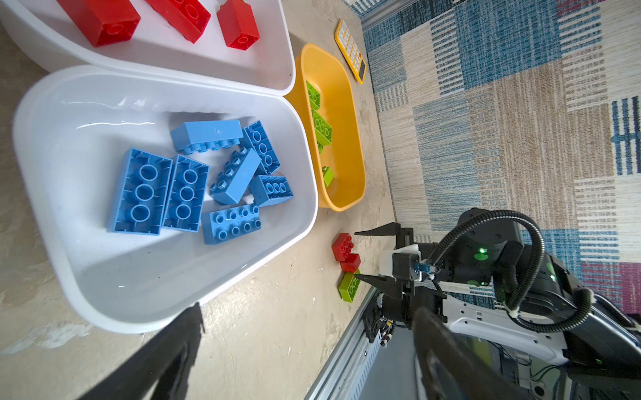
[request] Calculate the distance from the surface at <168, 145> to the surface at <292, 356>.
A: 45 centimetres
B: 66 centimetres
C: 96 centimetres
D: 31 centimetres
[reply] D
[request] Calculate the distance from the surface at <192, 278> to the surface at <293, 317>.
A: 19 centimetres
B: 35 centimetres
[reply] A
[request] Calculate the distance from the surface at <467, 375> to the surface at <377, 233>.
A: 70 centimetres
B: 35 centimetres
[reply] B
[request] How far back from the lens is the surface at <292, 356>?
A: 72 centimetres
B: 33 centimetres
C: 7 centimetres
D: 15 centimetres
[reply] B
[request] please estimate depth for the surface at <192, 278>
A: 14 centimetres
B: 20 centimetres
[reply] B
